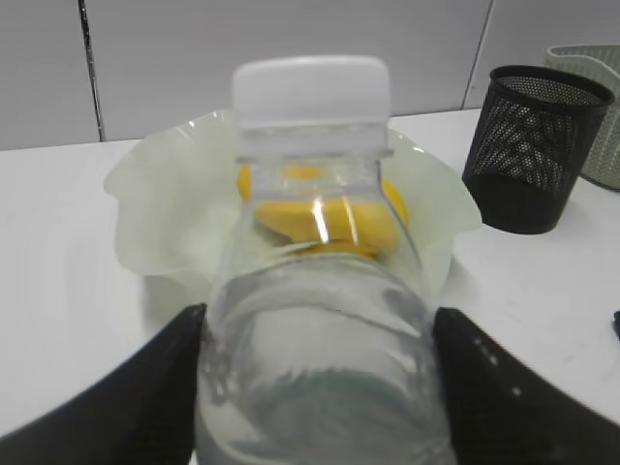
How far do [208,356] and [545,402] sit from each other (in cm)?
7.1

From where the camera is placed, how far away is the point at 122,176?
28.3cm

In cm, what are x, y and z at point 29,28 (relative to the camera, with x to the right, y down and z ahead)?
(-20.8, -13.9, 35.7)

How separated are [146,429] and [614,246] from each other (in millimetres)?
359

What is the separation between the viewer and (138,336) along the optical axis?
242 millimetres

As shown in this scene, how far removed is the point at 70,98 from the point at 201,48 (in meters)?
0.116

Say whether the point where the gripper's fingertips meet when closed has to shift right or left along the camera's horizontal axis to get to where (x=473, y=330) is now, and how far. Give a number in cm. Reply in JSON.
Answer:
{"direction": "right", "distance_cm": 3.3}

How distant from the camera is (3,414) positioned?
202 mm

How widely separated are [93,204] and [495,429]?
1.040 ft

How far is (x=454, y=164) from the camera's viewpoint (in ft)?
1.426

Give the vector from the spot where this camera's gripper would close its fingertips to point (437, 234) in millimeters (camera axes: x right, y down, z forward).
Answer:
(69, -21, 148)

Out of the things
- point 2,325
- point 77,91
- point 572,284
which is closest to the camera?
point 2,325

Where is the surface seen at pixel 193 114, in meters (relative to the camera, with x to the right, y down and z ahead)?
(-0.108, -0.094, 0.444)

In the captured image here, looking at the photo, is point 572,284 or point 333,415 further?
point 572,284

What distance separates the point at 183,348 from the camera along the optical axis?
0.097 meters

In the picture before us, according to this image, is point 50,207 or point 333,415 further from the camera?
point 50,207

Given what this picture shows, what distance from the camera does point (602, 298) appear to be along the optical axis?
294 mm

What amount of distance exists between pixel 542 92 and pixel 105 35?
33.9 cm

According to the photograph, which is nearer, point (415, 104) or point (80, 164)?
point (80, 164)

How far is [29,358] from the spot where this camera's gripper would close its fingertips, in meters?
0.174

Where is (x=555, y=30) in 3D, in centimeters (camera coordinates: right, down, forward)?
(28.6, -21.6, 56.1)

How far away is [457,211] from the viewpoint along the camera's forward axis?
27.6cm

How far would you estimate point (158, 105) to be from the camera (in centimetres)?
42.6

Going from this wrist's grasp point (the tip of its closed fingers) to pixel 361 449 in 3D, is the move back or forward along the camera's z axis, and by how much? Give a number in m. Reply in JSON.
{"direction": "back", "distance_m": 0.031}

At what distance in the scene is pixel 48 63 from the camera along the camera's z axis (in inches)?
14.76

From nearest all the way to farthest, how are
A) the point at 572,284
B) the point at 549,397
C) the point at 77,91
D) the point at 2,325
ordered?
the point at 549,397, the point at 2,325, the point at 572,284, the point at 77,91

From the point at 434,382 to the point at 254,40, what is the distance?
379 mm
